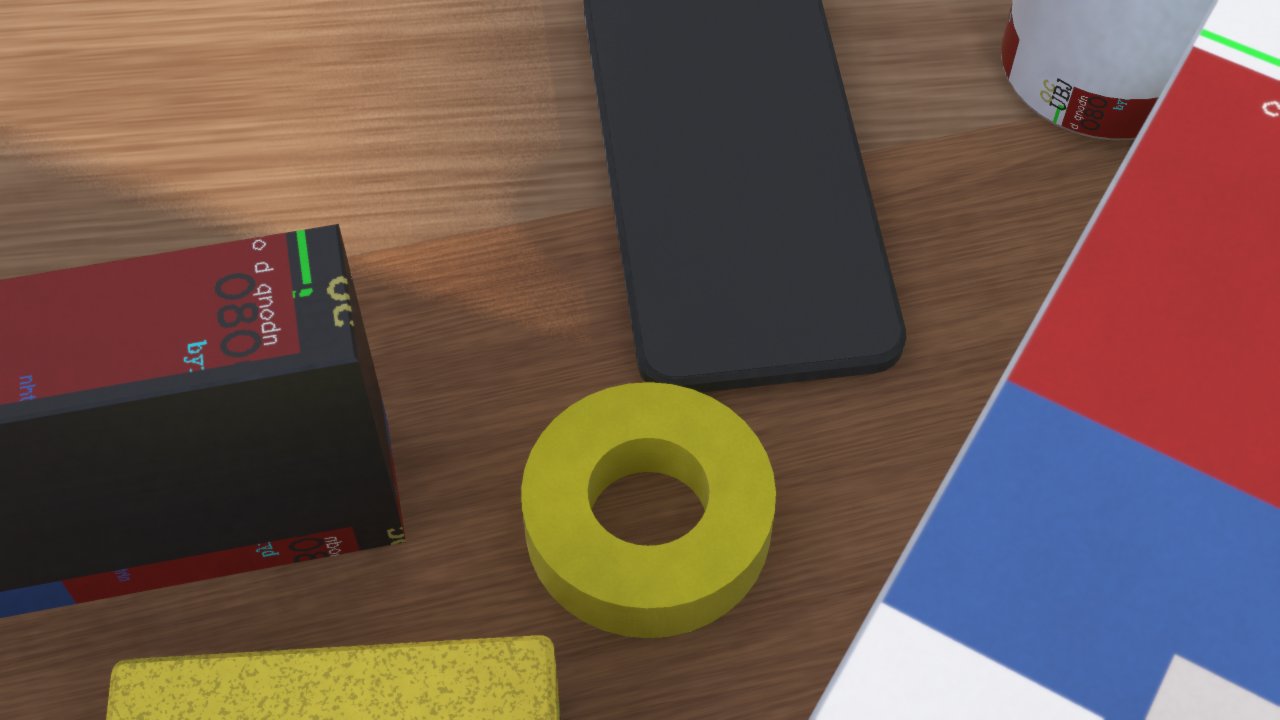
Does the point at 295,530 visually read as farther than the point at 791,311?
No

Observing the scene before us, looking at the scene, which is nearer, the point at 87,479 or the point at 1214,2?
the point at 1214,2

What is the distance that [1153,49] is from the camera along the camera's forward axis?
1.614 feet

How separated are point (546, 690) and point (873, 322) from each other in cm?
15.4

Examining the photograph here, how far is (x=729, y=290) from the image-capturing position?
0.491 m

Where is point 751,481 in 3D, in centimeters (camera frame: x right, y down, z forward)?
(2.9, 3.2, 44.5)

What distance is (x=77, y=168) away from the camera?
52.6 centimetres

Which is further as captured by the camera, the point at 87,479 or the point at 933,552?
the point at 87,479

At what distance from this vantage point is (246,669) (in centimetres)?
39.7

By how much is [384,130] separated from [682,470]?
0.514 feet

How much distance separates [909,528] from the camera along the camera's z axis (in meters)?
0.459

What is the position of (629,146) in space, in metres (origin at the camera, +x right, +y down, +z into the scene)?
(-0.003, -0.066, 0.520)

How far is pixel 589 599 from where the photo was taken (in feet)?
1.411

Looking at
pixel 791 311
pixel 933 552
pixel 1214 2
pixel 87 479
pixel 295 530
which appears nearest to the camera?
pixel 933 552

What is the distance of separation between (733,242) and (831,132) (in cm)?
5.3

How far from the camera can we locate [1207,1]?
0.478 meters

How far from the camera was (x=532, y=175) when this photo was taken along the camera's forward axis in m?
0.525

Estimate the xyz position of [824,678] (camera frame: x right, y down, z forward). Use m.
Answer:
(0.048, 0.082, 0.436)

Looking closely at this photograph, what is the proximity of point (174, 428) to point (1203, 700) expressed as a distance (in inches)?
9.98

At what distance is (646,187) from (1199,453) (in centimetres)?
30.5

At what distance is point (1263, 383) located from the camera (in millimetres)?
227

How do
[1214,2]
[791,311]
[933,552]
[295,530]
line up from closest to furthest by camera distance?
[933,552] → [1214,2] → [295,530] → [791,311]

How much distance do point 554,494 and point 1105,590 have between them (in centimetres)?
24.6
